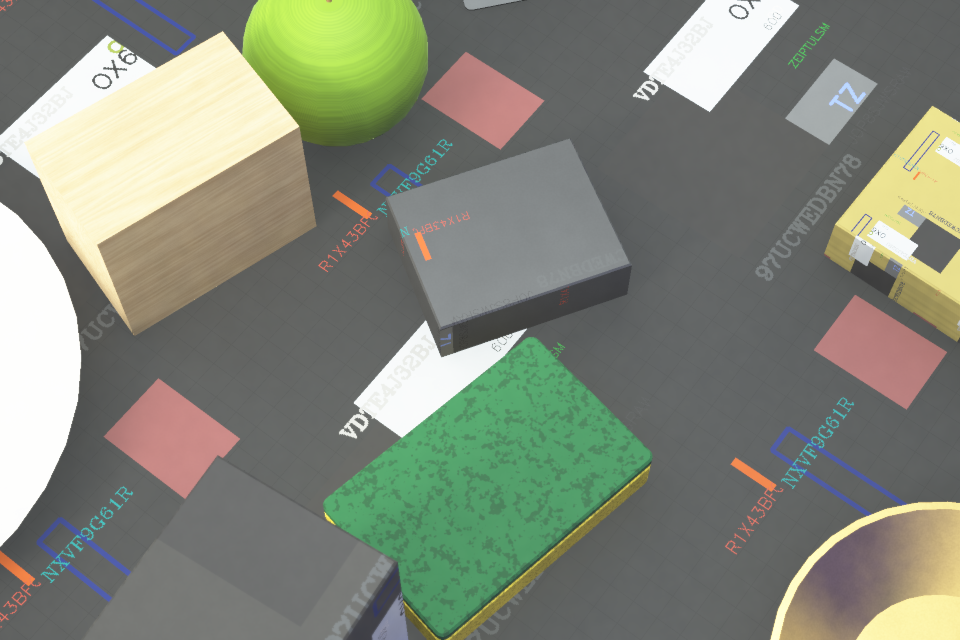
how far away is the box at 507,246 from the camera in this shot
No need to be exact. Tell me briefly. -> Roughly 707 mm from the viewpoint.
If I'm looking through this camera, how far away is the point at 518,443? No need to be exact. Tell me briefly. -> Approximately 668 mm.
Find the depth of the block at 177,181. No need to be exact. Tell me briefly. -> 662 mm, roughly.
